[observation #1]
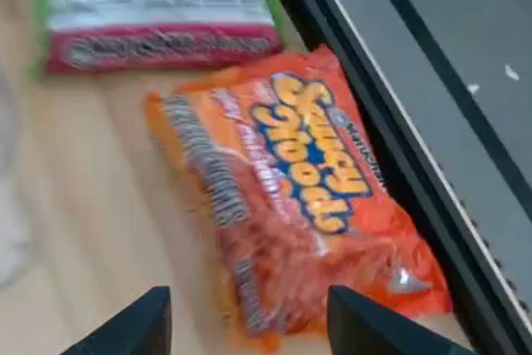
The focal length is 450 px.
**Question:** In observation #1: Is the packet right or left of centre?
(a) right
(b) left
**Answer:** (b) left

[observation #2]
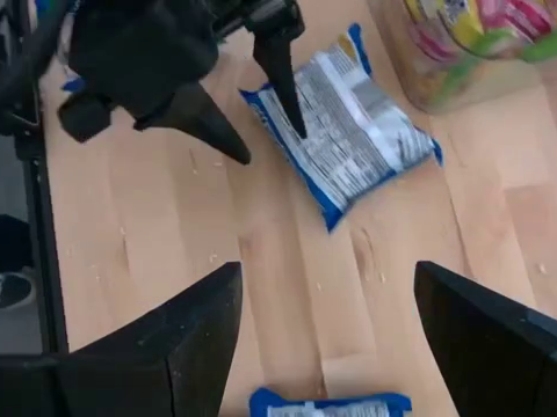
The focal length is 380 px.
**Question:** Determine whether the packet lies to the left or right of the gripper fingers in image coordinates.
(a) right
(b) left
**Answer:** (a) right

